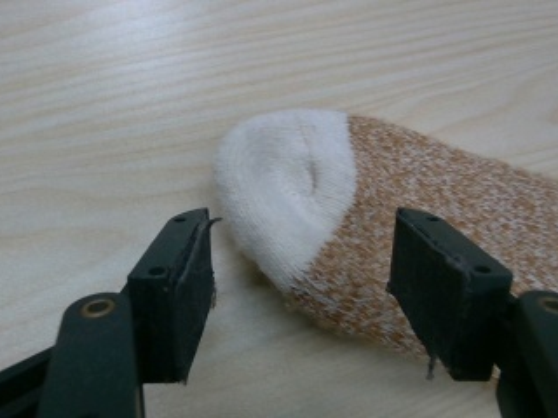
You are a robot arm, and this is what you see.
the spot at pixel x=21, y=128 camera depth = 14 cm
more distant of the spot at pixel x=319, y=75 / the spot at pixel x=250, y=300 = the spot at pixel x=319, y=75
the spot at pixel x=297, y=371 camera distance = 12 cm
the spot at pixel x=232, y=194 depth estimate = 11 cm
the spot at pixel x=2, y=28 distance from lens = 16 cm
